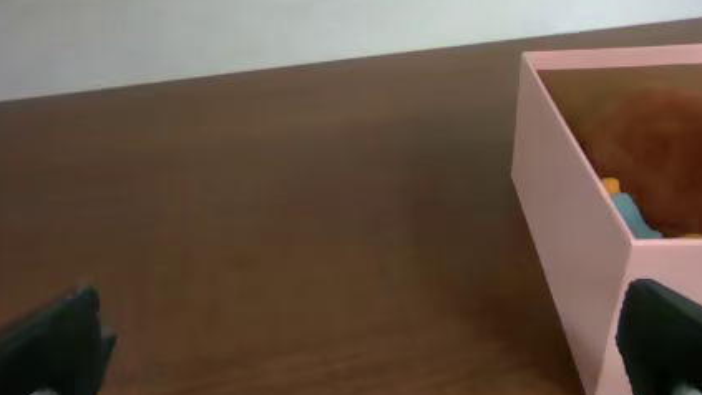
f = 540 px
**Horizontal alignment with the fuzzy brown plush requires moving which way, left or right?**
right

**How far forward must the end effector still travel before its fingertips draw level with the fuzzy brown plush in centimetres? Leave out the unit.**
21.6

